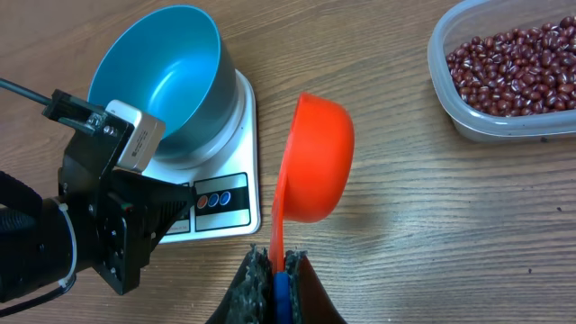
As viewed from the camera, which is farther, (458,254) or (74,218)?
(458,254)

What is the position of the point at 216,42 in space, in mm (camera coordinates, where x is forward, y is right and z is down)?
(316, -75, -128)

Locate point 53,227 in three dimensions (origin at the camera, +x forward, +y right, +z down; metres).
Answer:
(0.181, -0.145, 0.042)

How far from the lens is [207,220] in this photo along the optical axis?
1.023 ft

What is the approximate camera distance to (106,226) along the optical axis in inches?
7.98

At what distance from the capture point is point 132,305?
1.080 feet

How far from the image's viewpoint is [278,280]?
0.073 meters

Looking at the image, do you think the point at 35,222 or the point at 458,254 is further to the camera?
the point at 458,254

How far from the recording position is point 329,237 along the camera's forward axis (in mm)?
278

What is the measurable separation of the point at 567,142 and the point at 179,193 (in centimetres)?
33.5

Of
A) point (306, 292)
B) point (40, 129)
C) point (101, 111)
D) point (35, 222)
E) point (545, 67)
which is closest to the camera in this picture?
point (306, 292)

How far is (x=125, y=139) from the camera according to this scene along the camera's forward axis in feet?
0.627

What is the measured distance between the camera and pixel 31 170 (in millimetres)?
481

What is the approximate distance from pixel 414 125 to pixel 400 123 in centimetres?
1.3

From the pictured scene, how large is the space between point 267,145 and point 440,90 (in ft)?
0.604

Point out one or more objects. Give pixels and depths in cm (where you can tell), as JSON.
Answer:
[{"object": "empty orange scoop", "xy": [315, 171], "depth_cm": 11.6}, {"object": "clear tub", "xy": [440, 63]}, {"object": "beans", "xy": [517, 67], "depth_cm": 22.8}]

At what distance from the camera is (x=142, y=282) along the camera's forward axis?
0.335 meters

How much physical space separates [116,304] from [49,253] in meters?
0.202
